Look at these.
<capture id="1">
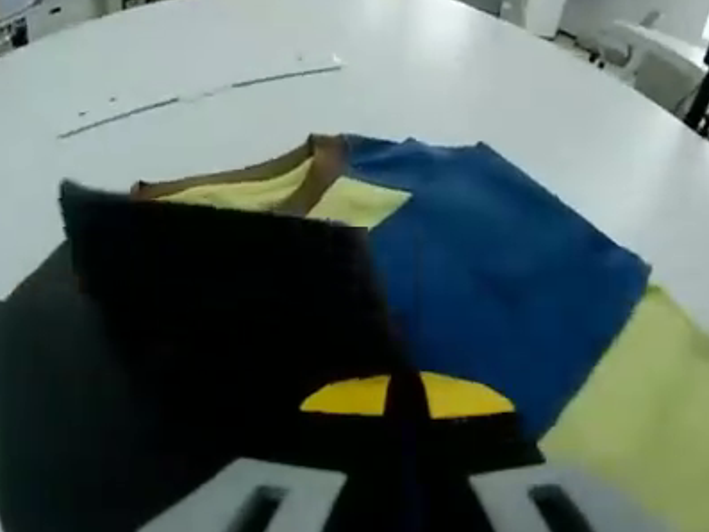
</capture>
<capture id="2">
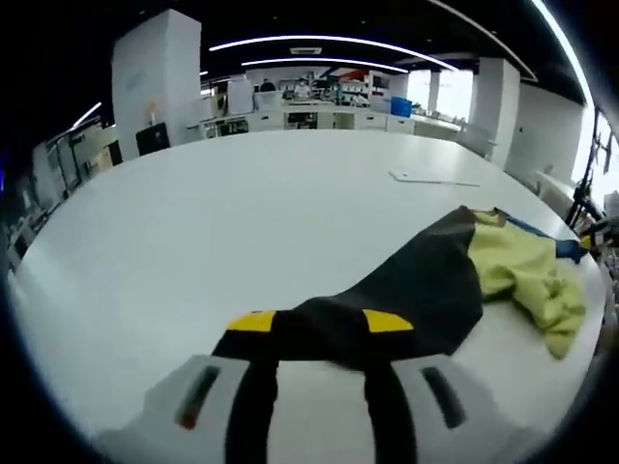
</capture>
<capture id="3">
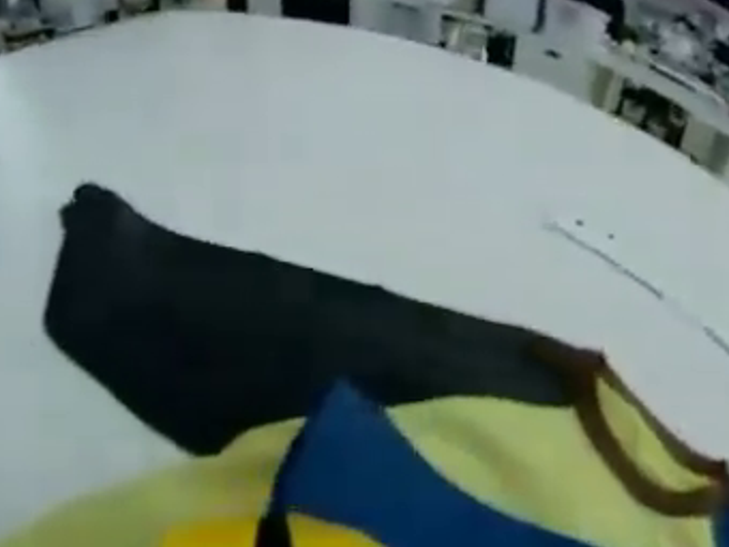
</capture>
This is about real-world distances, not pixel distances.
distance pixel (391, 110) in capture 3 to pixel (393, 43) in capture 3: 55 cm.
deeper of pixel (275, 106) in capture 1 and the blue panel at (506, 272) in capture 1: Pixel (275, 106) in capture 1.
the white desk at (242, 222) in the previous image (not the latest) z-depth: 29 cm.
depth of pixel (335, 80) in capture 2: 499 cm.
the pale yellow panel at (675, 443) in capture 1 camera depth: 11 cm.
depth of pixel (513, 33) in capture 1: 53 cm.
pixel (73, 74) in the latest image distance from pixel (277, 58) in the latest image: 41 cm.
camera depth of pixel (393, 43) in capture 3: 99 cm.
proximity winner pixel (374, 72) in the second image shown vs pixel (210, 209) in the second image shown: Pixel (210, 209) in the second image shown.
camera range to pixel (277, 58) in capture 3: 76 cm.
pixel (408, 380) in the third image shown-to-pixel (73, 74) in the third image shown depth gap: 47 cm.
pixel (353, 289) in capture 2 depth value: 19 cm.
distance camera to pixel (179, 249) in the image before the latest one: 24 cm.
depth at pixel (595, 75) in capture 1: 44 cm.
